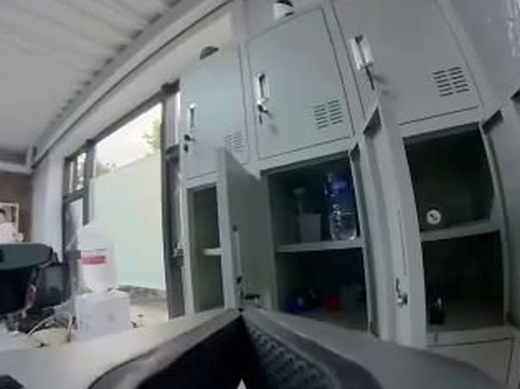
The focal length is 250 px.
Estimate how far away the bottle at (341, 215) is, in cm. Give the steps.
Physical size ≈ 17.7 cm
Edges: (338, 173), (343, 240)
Size in pixels = √((343 − 338)² + (240 − 173)²) = 67 px
Depth = focal length × physical size ÷ size in pixels = 250 × 17.7 ÷ 67 = 66.0 cm
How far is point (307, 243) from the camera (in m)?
0.66
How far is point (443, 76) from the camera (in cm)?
43.5
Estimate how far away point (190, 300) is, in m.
0.78
